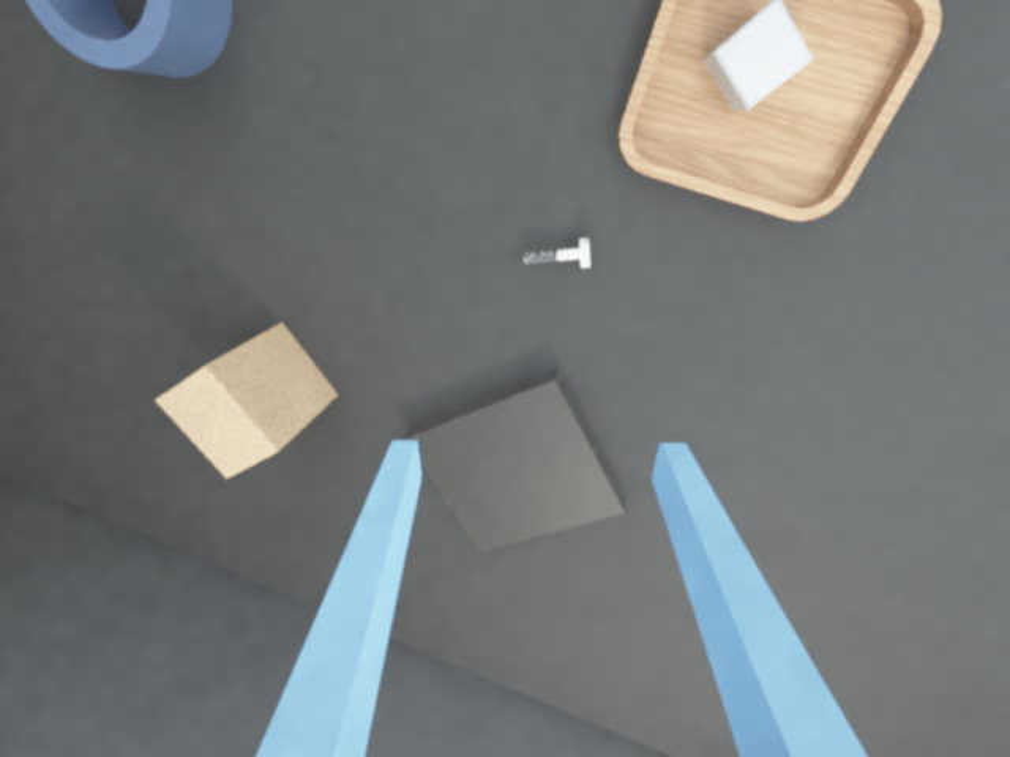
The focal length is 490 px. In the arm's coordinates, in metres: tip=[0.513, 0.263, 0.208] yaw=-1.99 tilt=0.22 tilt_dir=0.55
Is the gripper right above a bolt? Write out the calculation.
Bolt: at (562, 254)
Going straight down, the gripper lands at: (579, 273)
Offset right in the picture: about -0.012 m
Offset up in the picture: about 0.014 m
Picture right, in the arm's axes = (cos(yaw), sin(yaw)) = (cos(-1.99), sin(-1.99)) = (-0.407, -0.913)
Picture up, in the arm's axes = (-sin(yaw), cos(yaw)) = (0.913, -0.407)
Move = offset right * picture right + offset up * picture up = -0.012 * (-0.407, -0.913) + 0.014 * (0.913, -0.407) = (0.018, 0.005) m
Target = tip + move = (0.513, 0.263) + (0.018, 0.005) = (0.531, 0.268) m
Distance to move = sqrt(0.018^2 + 0.005^2) = 0.019 m
Lined up (within 0.02 m)? 0.019 < 0.02, so yes
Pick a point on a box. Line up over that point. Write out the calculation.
Box: at (250, 401)
Going straight down, the gripper lands at: (579, 273)
Offset right in the picture: about -0.219 m
Offset up in the picture: about -0.084 m
Picture right, in the arm's axes = (cos(yaw), sin(yaw)) = (cos(-1.99), sin(-1.99)) = (-0.407, -0.913)
Picture up, in the arm's axes = (-sin(yaw), cos(yaw)) = (0.913, -0.407)
Move = offset right * picture right + offset up * picture up = -0.219 * (-0.407, -0.913) + (-0.084) * (0.913, -0.407) = (0.012, 0.234) m
Target = tip + move = (0.513, 0.263) + (0.012, 0.234) = (0.525, 0.497) m
Distance to move = sqrt(0.012^2 + 0.234^2) = 0.234 m
Lined up already (within 0.02 m)? 0.234 >= 0.02, so no
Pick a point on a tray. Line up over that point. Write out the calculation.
Tray: at (793, 125)
Going straight down, the gripper lands at: (579, 273)
Offset right in the picture: about 0.113 m
Offset up in the picture: about 0.091 m
Picture right, in the arm's axes = (cos(yaw), sin(yaw)) = (cos(-1.99), sin(-1.99)) = (-0.407, -0.913)
Picture up, in the arm's axes = (-sin(yaw), cos(yaw)) = (0.913, -0.407)
Move = offset right * picture right + offset up * picture up = 0.113 * (-0.407, -0.913) + 0.091 * (0.913, -0.407) = (0.037, -0.140) m
Target = tip + move = (0.513, 0.263) + (0.037, -0.140) = (0.550, 0.123) m
Distance to move = sqrt(0.037^2 + (-0.140)^2) = 0.145 m
Lined up already (within 0.02 m)? 0.145 >= 0.02, so no
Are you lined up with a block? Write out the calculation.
Block: at (758, 57)
Going straight down, the gripper lands at: (579, 273)
Offset right in the picture: about 0.079 m
Offset up in the picture: about 0.120 m
Picture right, in the arm's axes = (cos(yaw), sin(yaw)) = (cos(-1.99), sin(-1.99)) = (-0.407, -0.913)
Picture up, in the arm's axes = (-sin(yaw), cos(yaw)) = (0.913, -0.407)
Move = offset right * picture right + offset up * picture up = 0.079 * (-0.407, -0.913) + 0.120 * (0.913, -0.407) = (0.077, -0.121) m
Target = tip + move = (0.513, 0.263) + (0.077, -0.121) = (0.590, 0.142) m
Distance to move = sqrt(0.077^2 + (-0.121)^2) = 0.143 m
Lined up (within 0.02 m)? 0.143 >= 0.02, so no
